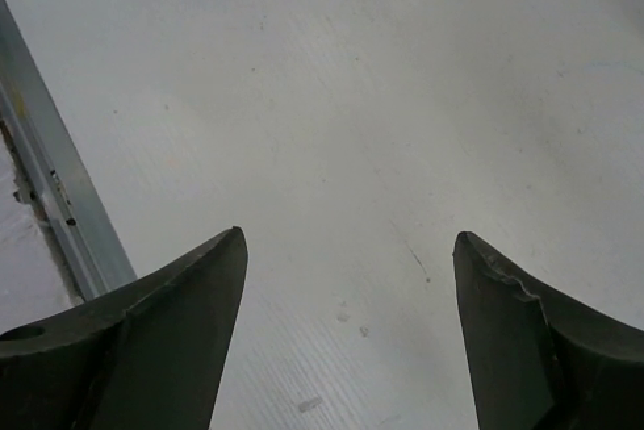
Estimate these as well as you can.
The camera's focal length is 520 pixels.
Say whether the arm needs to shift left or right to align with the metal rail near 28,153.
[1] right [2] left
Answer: [2]
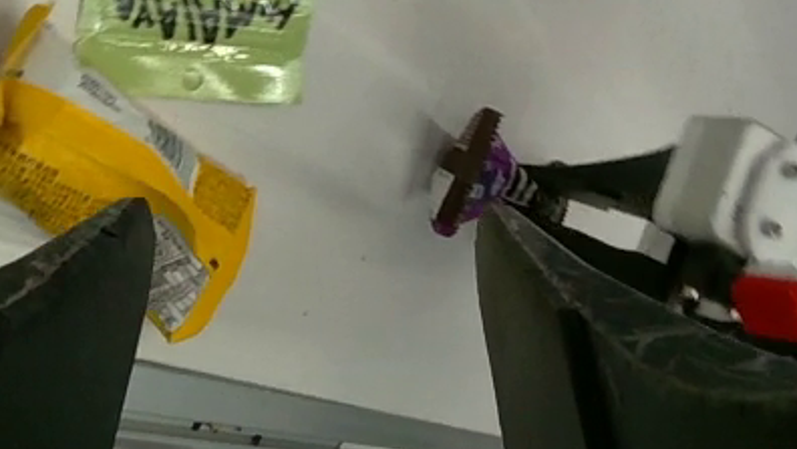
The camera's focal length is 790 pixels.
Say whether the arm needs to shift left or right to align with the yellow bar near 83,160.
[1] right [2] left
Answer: [2]
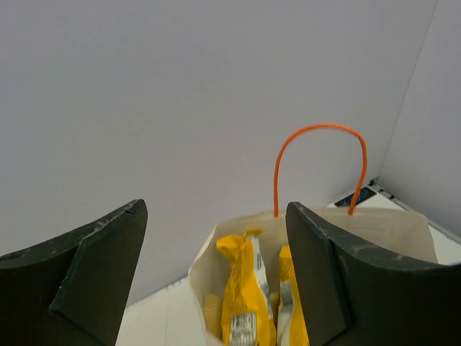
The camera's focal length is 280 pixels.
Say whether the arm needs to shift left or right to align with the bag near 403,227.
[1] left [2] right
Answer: [2]
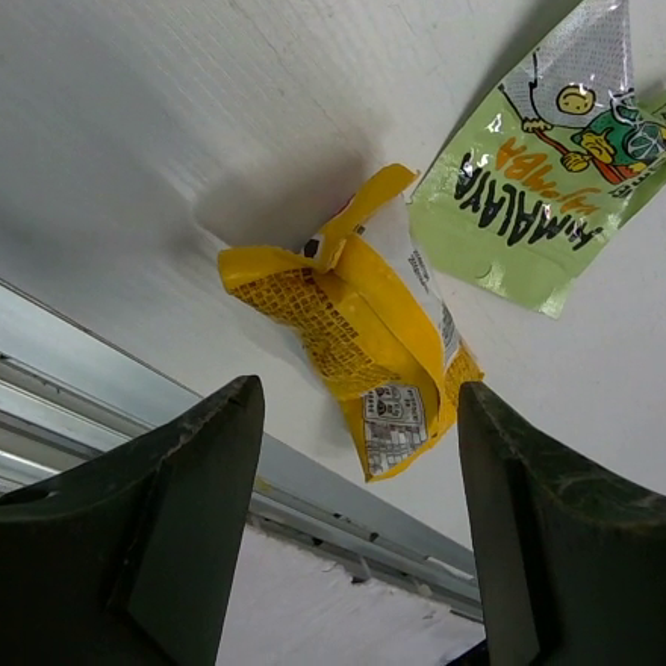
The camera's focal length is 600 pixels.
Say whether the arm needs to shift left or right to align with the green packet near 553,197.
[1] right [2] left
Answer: [1]
